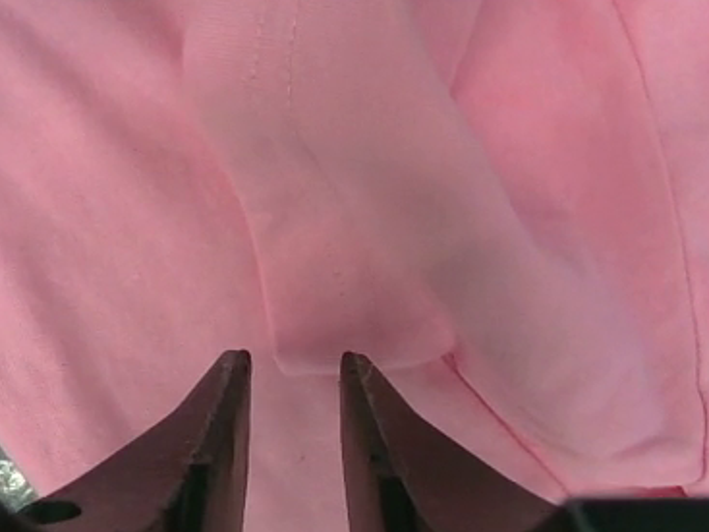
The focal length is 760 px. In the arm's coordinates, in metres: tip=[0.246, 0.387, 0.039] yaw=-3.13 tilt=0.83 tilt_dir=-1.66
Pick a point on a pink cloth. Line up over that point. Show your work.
Pink cloth: at (501, 99)
Going straight down, the gripper lands at: (286, 359)
Error right in the picture ≈ 0.049 m
Error up in the picture ≈ 0.056 m
Picture right, in the arm's axes = (cos(yaw), sin(yaw)) = (cos(-3.13), sin(-3.13)) = (-1.000, -0.012)
Picture up, in the arm's axes = (-sin(yaw), cos(yaw)) = (0.012, -1.000)
Move = error right * picture right + error up * picture up = 0.049 * (-1.000, -0.012) + 0.056 * (0.012, -1.000) = (-0.048, -0.057) m
Goal = tip + move = (0.246, 0.387) + (-0.048, -0.057) = (0.198, 0.330) m
Length of the move = sqrt((-0.048)^2 + (-0.057)^2) = 0.075 m
Already lined up (within 0.02 m)? 0.075 >= 0.02, so no
